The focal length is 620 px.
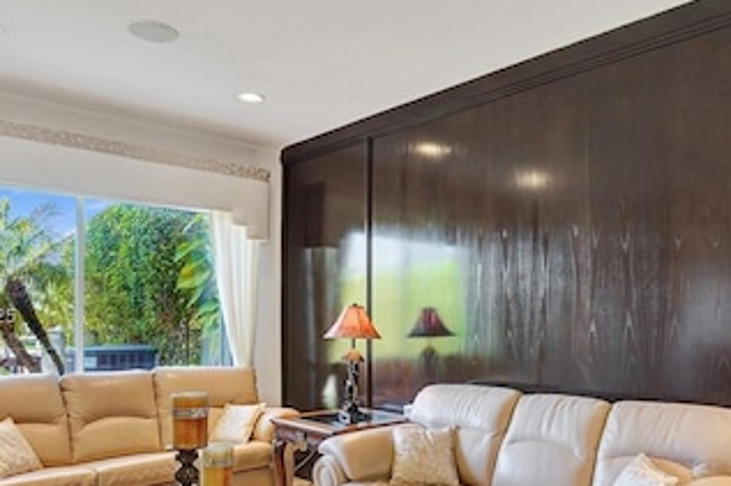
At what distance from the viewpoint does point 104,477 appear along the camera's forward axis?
3.64m

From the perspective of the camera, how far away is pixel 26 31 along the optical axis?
3.55 meters

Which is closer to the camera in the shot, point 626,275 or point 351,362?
point 626,275

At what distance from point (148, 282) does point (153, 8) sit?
2.55 m

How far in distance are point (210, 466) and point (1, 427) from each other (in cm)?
235

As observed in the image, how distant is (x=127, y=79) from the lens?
4189 millimetres

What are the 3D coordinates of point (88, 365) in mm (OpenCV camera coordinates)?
(-1987, 934, 4839)

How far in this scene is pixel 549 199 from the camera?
335 centimetres

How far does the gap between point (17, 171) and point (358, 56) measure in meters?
2.40

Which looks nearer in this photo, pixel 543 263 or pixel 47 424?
pixel 543 263

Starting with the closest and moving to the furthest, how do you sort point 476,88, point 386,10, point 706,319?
point 706,319, point 386,10, point 476,88

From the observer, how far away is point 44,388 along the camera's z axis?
4.11 meters

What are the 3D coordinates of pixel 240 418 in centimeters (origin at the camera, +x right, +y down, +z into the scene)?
(-84, 124, 438)

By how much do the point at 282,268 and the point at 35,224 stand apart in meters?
1.80

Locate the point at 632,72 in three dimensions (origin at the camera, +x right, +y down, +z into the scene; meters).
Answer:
(1.34, -0.84, 3.03)

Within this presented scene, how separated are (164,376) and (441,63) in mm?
2854

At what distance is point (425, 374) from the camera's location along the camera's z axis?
4039 mm

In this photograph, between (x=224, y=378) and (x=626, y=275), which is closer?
(x=626, y=275)

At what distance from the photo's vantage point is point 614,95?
3.10 metres

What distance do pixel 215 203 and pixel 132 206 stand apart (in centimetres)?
59

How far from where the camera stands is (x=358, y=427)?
12.0ft

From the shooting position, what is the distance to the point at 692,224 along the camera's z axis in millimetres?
2685

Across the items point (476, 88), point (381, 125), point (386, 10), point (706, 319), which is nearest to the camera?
point (706, 319)
